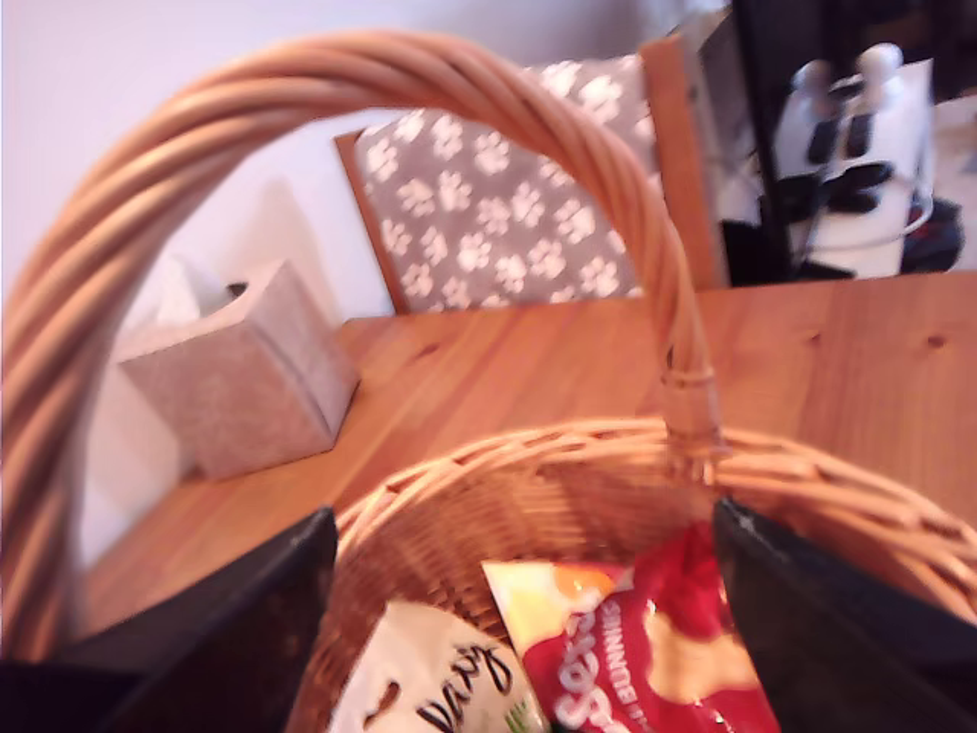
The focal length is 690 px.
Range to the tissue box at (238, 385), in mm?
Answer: The tissue box at (238, 385) sits about 500 millimeters away.
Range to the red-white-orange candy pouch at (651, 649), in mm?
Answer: The red-white-orange candy pouch at (651, 649) sits about 202 millimeters away.
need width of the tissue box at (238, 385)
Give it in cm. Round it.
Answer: 14 centimeters wide.
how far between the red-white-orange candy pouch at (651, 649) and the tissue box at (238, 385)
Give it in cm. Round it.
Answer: Around 38 centimeters, point to point.
